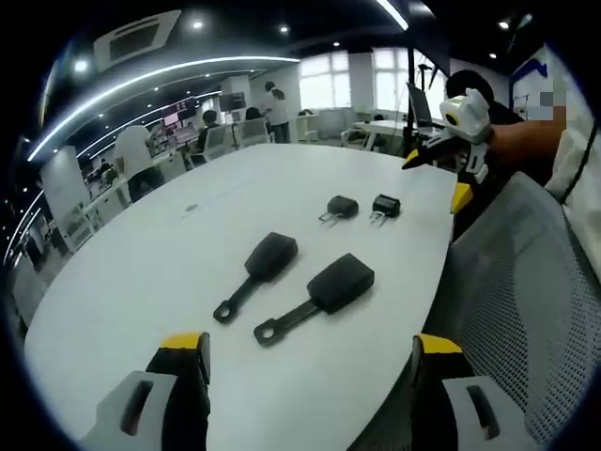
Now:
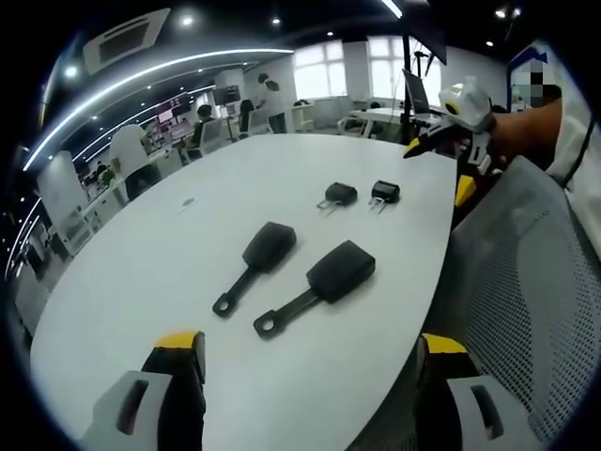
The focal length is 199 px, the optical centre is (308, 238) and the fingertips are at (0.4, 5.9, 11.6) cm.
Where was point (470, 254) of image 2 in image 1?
[468, 268]
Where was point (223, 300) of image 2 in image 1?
[225, 307]
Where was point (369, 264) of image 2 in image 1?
[368, 277]
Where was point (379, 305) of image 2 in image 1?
[377, 317]
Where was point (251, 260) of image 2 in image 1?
[253, 269]
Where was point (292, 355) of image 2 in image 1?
[291, 362]
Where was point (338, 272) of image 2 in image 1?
[338, 284]
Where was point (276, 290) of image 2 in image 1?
[277, 299]
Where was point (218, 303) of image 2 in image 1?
[219, 309]
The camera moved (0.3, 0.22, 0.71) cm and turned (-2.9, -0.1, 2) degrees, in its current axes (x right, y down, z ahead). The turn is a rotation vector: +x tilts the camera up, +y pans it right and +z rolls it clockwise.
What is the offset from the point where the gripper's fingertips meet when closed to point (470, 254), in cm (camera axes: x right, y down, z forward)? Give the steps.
Match in image 1: (468, 268)
Lens distortion: too large to triangulate
Depth by eye ≈ 21.5 cm
Right of the camera ≈ 23.2 cm
Down from the camera ≈ 2.2 cm
From the fingertips = (right, down, depth) - fingertips = (23.2, 2.2, 21.5) - (0.4, 5.9, 11.6) = (22.8, -3.7, 9.9) cm
Would closing now pinch that exact spot? no
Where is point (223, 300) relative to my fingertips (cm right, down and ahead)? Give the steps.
Match in image 1: (225, 307)
Lens distortion: small
Without the rotation = (225, 307) rotated by (2.9, 0.1, -2) degrees = (229, 299)
Shift in x = 229 - 223 = 6 px, too small to triangulate
Depth by eye ≈ 22.6 cm
Right of the camera ≈ -10.7 cm
Down from the camera ≈ 7.7 cm
From the fingertips = (right, down, depth) - fingertips = (-10.7, 7.7, 22.6) - (0.4, 5.9, 11.6) = (-11.1, 1.8, 11.0) cm
Would closing now pinch that exact spot? no
